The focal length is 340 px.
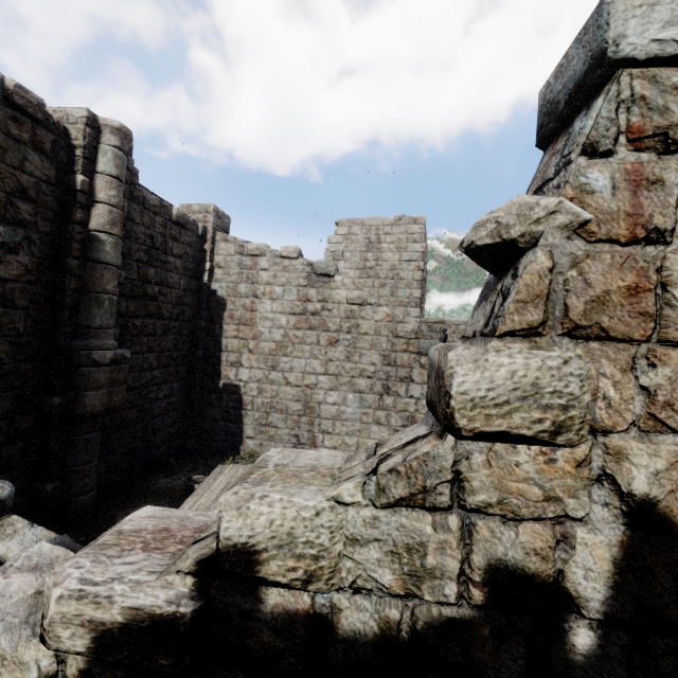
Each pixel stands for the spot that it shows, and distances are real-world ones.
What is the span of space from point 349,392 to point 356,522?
9270 mm

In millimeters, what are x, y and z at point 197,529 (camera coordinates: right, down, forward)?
(-1015, 1365, 2434)

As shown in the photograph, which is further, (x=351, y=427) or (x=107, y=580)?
(x=351, y=427)

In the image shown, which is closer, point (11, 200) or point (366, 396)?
point (11, 200)

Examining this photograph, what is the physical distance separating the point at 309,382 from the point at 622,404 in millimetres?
9848

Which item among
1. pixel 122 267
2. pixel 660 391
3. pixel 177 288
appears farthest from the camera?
pixel 177 288

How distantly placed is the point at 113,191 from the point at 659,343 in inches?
351

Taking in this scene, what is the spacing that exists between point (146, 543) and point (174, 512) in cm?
39

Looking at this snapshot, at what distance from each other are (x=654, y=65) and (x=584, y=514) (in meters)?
2.29

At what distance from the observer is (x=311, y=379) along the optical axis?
36.7ft

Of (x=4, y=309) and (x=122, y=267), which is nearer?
(x=4, y=309)

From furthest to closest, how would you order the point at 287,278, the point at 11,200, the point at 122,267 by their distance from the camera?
the point at 287,278, the point at 122,267, the point at 11,200

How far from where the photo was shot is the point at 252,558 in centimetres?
182

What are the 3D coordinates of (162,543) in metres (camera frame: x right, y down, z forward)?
(-1.17, 1.36, 2.25)

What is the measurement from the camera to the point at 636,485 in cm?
168

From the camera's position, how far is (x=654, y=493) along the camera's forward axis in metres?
1.67

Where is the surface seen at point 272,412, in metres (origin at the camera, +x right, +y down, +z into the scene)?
(-2.21, 2.46, 11.34)

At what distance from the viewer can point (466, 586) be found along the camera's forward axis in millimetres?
1750

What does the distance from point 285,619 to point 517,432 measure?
159 cm

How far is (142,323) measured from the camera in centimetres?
902

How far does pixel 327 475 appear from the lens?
7.06 ft

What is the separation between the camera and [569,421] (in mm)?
1682

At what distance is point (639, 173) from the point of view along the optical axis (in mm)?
1715
